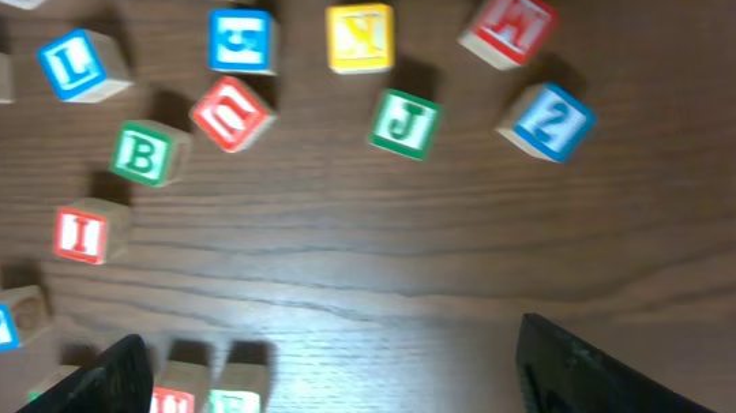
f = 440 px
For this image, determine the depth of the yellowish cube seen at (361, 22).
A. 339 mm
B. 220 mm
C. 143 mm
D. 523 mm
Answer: B.
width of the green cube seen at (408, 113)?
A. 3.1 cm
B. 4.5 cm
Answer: A.
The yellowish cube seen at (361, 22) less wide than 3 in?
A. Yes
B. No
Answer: A.
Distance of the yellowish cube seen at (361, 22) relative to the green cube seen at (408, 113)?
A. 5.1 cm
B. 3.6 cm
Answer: A.
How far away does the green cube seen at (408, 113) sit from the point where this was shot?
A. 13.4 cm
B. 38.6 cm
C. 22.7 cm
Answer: C.
